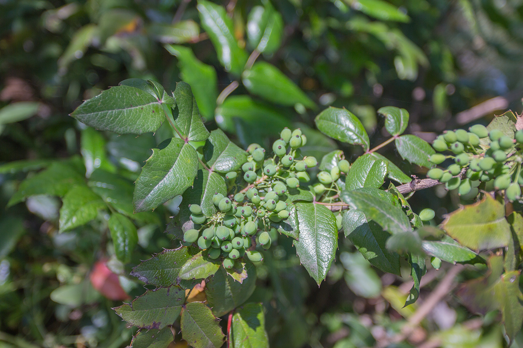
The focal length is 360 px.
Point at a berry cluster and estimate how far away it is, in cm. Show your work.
Location: (252, 201)
Opposite edges: (209, 256), (306, 137)
Span in the image = sqrt((306 - 209)^2 + (256 - 137)^2) = 154 px
True span: about 9.1 cm
Depth = focal length * true span / span in the image = 360 * 9.1 / 154 = 21.3 cm
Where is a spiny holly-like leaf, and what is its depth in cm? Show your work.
Location: (122, 110)
Opposite edges: (73, 111), (162, 111)
Span in the image = 162 - 73 = 89 px
True span: about 4.9 cm
Depth = focal length * true span / span in the image = 360 * 4.9 / 89 = 19.8 cm
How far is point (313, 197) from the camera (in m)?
0.231
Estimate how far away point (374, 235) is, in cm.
21.3
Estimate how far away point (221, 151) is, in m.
0.228
